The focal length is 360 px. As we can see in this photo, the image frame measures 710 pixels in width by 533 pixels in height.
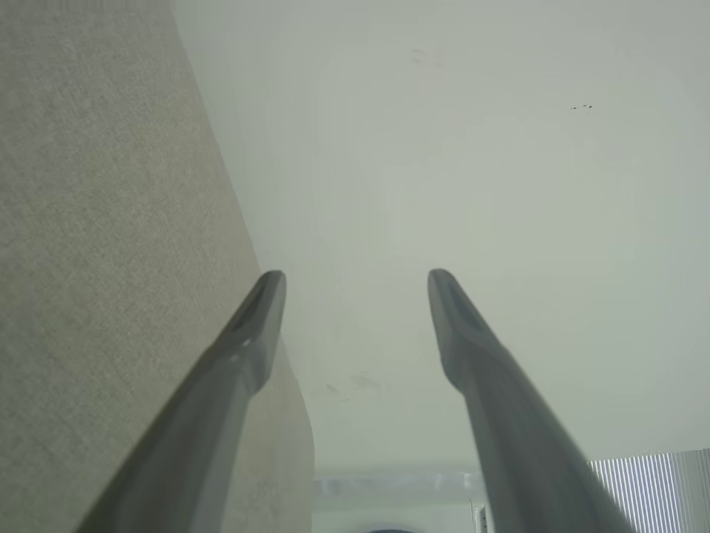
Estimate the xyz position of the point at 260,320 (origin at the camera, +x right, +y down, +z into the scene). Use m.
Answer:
(-0.023, 0.013, 0.088)

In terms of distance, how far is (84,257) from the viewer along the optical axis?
18.8cm

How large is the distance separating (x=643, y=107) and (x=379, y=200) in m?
0.451

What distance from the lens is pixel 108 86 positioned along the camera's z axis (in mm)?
215

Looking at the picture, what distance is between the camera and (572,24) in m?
0.473

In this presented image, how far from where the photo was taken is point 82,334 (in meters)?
0.184

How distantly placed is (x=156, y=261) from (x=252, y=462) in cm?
23.5

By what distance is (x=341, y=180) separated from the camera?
60.7 cm

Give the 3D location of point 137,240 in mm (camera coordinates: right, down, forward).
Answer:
(-138, -17, 230)

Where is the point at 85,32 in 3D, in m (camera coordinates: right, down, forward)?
(-0.154, -0.133, 0.198)

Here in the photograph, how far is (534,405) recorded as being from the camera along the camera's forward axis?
0.065 meters

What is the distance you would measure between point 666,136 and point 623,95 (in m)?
0.121

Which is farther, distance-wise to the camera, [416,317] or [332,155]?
[416,317]

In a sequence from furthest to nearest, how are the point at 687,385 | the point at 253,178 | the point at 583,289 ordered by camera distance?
the point at 687,385
the point at 583,289
the point at 253,178

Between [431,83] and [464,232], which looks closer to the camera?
[431,83]

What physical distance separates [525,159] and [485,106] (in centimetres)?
12.1

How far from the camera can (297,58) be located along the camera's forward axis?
1.634 ft

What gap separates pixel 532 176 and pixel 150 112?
1.893 ft

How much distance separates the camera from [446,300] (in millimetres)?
92

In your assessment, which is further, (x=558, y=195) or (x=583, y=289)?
(x=583, y=289)

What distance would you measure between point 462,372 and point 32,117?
0.213 meters

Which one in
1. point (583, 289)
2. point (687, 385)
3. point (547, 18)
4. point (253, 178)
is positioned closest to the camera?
point (547, 18)

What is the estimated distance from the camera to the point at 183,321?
10.67 inches
